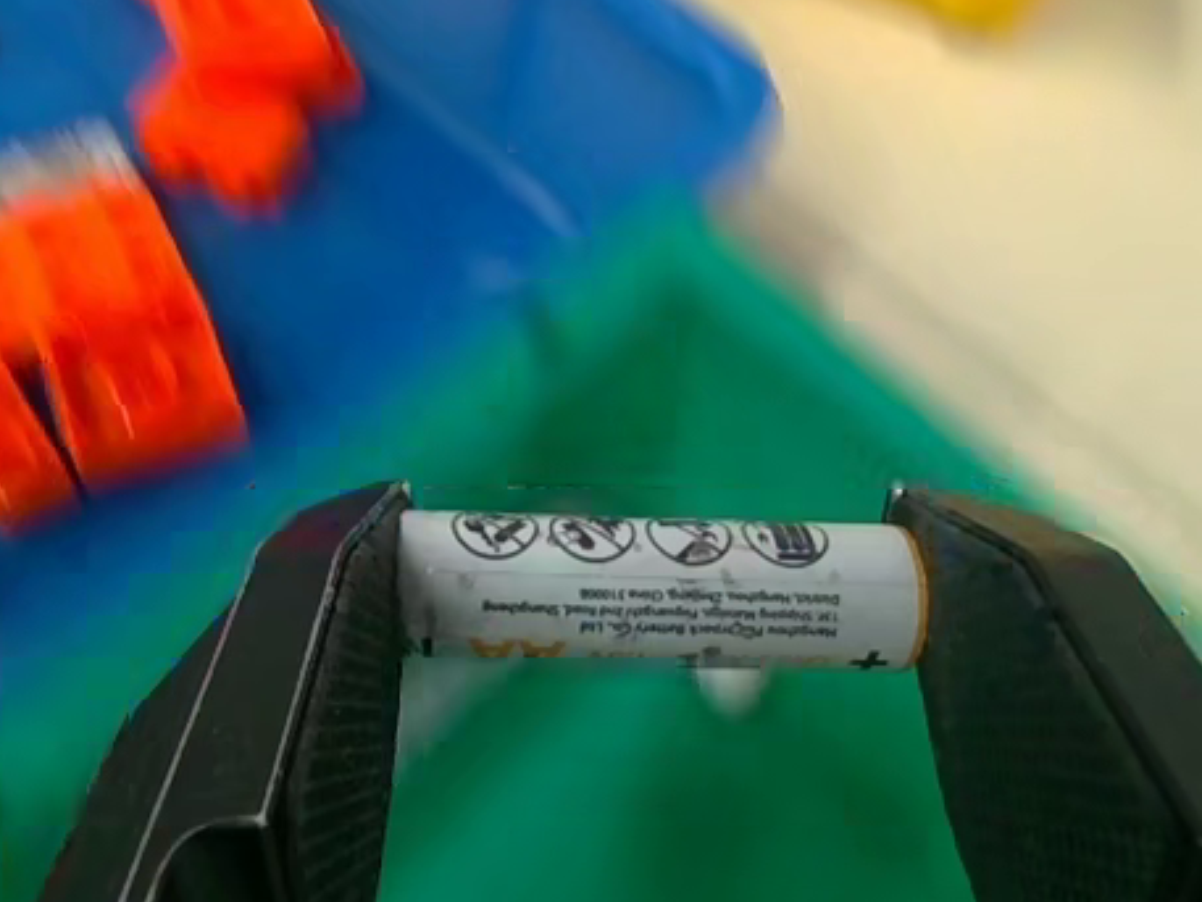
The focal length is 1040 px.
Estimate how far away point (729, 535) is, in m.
0.093
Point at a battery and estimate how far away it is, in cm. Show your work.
Position in the image: (658, 585)
Opposite edges: (404, 582), (925, 598)
Span in pixels = sqrt((925 - 404)^2 + (598 - 582)^2) = 521 px
Physical span ≈ 4.6 cm
Distance from the camera = focal length * physical span / span in pixels = 1040 * 4.6 / 521 = 9.2 cm
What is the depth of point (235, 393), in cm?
20.1
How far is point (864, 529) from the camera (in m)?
0.094
